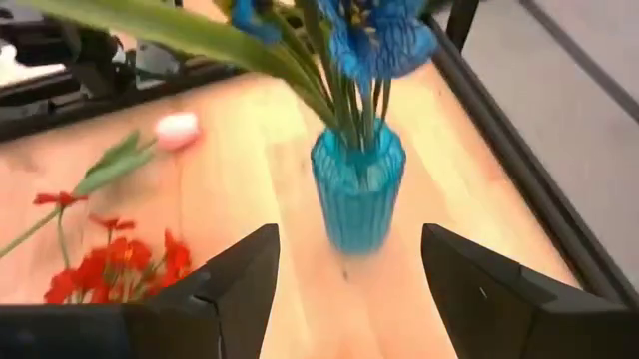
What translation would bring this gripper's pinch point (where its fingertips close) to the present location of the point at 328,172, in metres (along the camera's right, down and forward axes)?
(-0.006, -0.023, 0.059)

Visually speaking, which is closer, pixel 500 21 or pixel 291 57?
pixel 291 57

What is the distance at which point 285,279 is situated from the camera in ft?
0.863

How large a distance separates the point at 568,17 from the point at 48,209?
2073 millimetres

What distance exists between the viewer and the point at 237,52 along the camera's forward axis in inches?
3.67

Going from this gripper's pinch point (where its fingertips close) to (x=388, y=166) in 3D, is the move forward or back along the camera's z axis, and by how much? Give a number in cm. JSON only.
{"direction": "forward", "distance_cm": 5.6}

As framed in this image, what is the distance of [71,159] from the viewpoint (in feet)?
1.140

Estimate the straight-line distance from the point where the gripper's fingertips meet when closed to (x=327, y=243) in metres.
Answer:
0.168

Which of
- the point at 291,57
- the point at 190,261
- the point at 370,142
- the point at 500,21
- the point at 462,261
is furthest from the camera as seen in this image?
the point at 500,21

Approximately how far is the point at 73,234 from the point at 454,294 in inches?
13.73

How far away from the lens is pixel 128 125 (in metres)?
0.363

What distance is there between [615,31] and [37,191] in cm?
212.2

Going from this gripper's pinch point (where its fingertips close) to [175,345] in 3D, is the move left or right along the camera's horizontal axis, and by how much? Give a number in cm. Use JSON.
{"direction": "left", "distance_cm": 3.0}

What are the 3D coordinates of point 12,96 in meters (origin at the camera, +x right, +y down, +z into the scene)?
(-0.354, -0.098, 0.368)

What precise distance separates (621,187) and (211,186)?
4.638ft

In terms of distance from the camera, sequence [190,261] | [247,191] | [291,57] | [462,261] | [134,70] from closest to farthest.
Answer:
[462,261] < [291,57] < [190,261] < [247,191] < [134,70]

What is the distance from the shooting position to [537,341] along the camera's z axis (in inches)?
2.20

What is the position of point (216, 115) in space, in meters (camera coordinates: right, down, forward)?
(-0.115, -0.073, 0.355)

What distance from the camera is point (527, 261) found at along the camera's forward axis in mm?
250

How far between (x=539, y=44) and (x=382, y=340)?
1743 mm

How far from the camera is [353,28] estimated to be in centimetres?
10.0

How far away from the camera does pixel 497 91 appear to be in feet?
4.504

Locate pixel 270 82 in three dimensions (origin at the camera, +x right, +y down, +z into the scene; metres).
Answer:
(-0.058, -0.114, 0.370)

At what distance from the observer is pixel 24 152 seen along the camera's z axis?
1.178 feet

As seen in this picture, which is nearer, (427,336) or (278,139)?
(427,336)

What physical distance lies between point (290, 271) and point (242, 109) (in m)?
0.189

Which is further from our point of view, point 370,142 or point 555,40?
point 555,40
